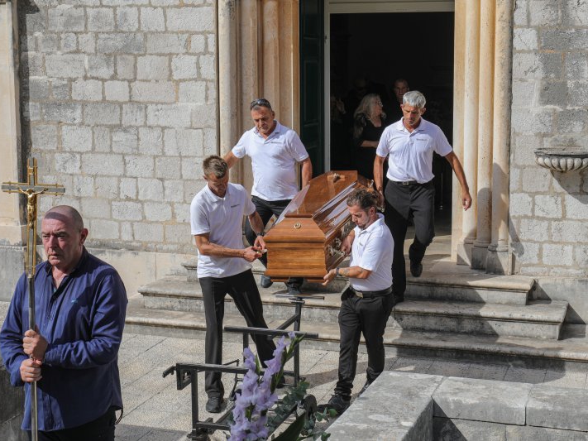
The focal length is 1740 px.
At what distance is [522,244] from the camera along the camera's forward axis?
16.0 m

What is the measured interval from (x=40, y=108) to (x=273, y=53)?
286 centimetres

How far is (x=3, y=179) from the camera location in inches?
760

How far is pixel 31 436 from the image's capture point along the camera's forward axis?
27.1 feet

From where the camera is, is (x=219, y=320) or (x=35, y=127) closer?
(x=219, y=320)

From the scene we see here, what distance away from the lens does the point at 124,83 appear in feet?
59.9

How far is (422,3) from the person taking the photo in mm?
18728

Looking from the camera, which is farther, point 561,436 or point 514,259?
point 514,259

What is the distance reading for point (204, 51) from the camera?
1769cm

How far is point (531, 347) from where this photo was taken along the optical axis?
1429cm

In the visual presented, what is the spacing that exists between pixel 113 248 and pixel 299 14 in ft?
10.6

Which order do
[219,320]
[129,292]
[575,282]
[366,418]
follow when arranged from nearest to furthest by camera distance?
[366,418]
[219,320]
[575,282]
[129,292]

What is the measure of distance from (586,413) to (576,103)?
8.63 m

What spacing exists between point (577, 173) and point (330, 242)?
3.34 metres

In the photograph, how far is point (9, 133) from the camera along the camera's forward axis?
19.1m

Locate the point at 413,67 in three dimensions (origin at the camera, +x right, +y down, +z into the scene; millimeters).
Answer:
(2007, -2561, 29161)

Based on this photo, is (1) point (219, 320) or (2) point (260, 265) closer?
(1) point (219, 320)

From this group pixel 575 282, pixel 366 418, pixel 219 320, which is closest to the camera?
pixel 366 418

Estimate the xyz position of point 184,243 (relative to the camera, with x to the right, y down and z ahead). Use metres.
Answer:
(-1.14, 0.24, 18.23)

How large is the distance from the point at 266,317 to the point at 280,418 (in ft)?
32.1

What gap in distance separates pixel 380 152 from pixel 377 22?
14.3 metres

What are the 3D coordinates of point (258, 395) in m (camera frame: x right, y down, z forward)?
(-0.12, 0.61, 6.02)

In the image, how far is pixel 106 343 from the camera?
8.16 m
